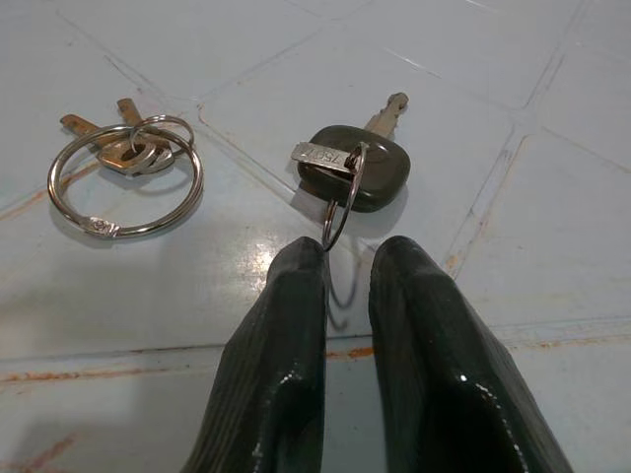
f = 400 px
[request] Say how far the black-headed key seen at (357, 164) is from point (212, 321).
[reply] 2.2 inches
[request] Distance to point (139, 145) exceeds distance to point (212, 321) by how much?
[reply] 1.0 inches
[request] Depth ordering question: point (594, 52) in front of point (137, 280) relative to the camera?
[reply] no
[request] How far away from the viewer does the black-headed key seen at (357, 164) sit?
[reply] 4.5 inches
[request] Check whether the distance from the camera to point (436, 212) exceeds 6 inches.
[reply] no
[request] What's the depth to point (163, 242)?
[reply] 4.4 inches
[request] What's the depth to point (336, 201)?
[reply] 4.7 inches
